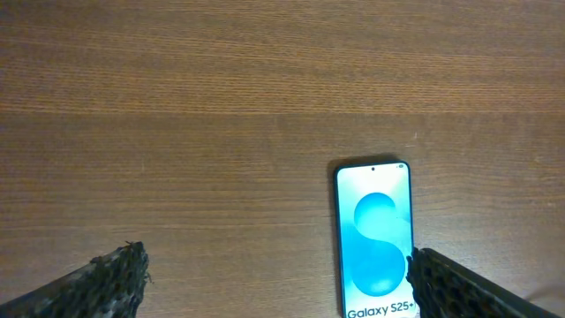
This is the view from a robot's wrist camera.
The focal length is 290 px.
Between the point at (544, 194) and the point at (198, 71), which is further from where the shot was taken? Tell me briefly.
The farther one is the point at (544, 194).
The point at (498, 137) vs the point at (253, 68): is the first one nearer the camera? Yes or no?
no
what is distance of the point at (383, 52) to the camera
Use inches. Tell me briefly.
Around 11.1 inches.
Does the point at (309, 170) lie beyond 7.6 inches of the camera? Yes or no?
yes
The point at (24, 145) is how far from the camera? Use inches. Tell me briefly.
The depth is 9.3 inches.
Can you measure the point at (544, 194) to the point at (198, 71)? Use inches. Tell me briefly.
Somewhere around 15.3 inches.
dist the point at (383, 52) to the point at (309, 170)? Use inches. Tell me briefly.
Roughly 5.4 inches in a straight line.
